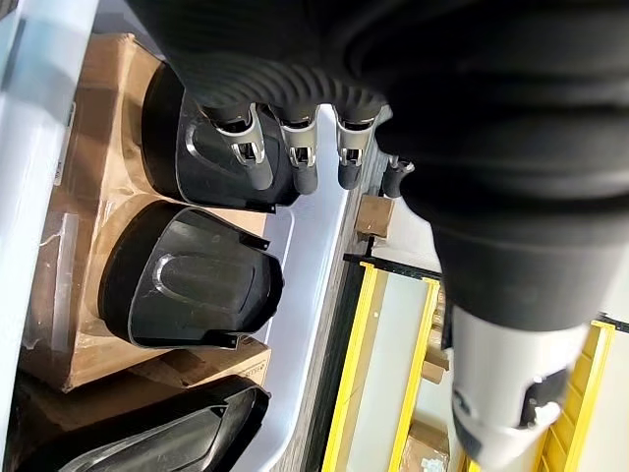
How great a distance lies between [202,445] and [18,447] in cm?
15.6

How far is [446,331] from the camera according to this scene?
2.82 inches

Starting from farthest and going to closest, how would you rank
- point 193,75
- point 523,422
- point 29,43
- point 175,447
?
point 175,447 > point 29,43 > point 193,75 > point 523,422

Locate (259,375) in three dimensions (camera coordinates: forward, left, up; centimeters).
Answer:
(42.9, 8.4, -16.8)

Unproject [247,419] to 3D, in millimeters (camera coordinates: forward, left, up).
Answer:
(396, 94, -212)

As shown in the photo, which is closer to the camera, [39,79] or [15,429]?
[39,79]

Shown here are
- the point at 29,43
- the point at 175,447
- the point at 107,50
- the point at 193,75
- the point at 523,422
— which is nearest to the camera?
the point at 523,422

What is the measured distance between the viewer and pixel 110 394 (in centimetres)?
27.1

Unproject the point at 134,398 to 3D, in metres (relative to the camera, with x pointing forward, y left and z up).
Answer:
(0.277, 0.166, -0.129)

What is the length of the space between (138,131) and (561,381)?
0.282 m

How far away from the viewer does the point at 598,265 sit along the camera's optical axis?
4.8 cm

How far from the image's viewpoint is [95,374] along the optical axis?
0.263 m

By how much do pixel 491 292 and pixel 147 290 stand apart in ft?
0.950

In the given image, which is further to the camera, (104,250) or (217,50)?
(104,250)

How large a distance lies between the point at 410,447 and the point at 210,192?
1.253m

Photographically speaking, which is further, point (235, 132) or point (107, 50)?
point (107, 50)

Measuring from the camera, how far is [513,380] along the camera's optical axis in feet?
0.200

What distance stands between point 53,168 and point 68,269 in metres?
0.131

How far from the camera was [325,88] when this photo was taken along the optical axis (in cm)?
8.5

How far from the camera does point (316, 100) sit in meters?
0.093

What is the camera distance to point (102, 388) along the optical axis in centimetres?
27.2

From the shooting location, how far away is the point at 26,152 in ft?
0.412

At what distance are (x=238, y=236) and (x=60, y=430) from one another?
0.221m
